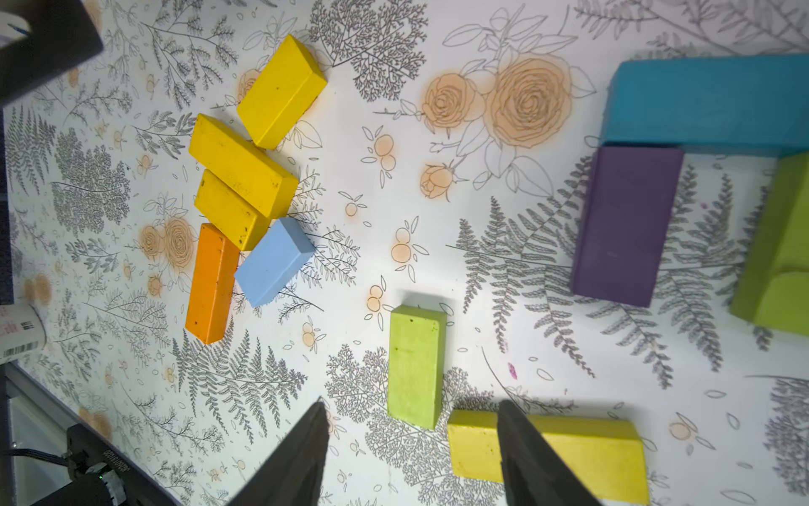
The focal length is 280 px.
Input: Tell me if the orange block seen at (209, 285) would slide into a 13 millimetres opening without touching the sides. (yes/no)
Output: No.
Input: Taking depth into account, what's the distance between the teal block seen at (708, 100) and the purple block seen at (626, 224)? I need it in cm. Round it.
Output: 5 centimetres.
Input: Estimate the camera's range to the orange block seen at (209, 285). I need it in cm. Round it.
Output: 22 centimetres.
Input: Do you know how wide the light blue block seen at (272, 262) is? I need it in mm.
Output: 32 millimetres.
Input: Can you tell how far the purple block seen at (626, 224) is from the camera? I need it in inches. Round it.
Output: 5 inches.
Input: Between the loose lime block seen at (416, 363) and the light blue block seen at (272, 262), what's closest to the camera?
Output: The loose lime block.
